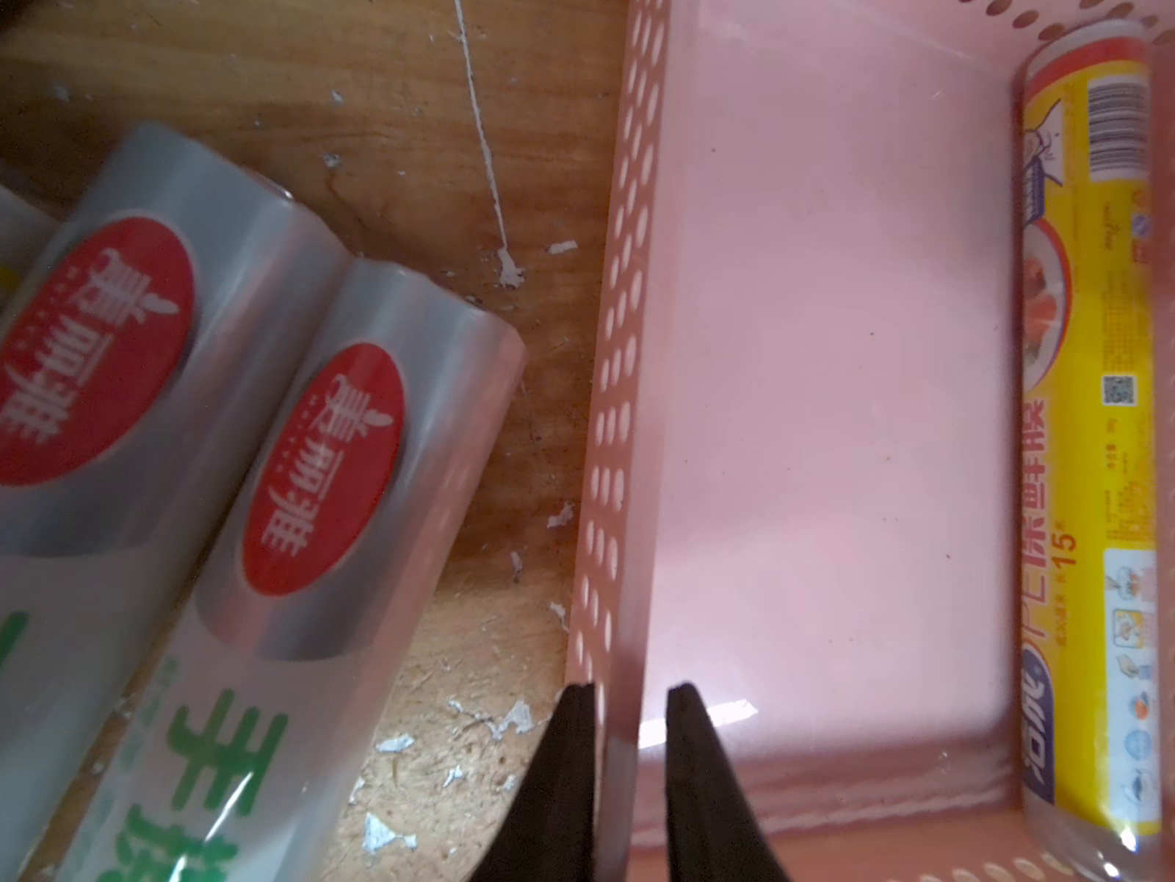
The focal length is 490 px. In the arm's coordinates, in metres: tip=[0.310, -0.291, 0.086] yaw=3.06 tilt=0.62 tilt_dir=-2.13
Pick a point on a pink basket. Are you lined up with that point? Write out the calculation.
Pink basket: at (800, 525)
Where the gripper would land if it went straight down: (619, 710)
Error right in the image ≈ 0.089 m
Error up in the image ≈ 0.024 m
Image right, in the arm's axes = (cos(yaw), sin(yaw)) = (cos(3.06), sin(3.06)) = (-0.997, 0.082)
Image up, in the arm's axes = (-sin(yaw), cos(yaw)) = (-0.082, -0.997)
Move = error right · image right + error up · image up = 0.089 · (-0.997, 0.082) + 0.024 · (-0.082, -0.997) = (-0.091, -0.017) m
Goal = tip + move = (0.310, -0.291) + (-0.091, -0.017) = (0.219, -0.308) m
Distance to move = √((-0.091)² + (-0.017)²) = 0.093 m
Lined up (within 0.02 m)? 0.093 ≥ 0.02, so no
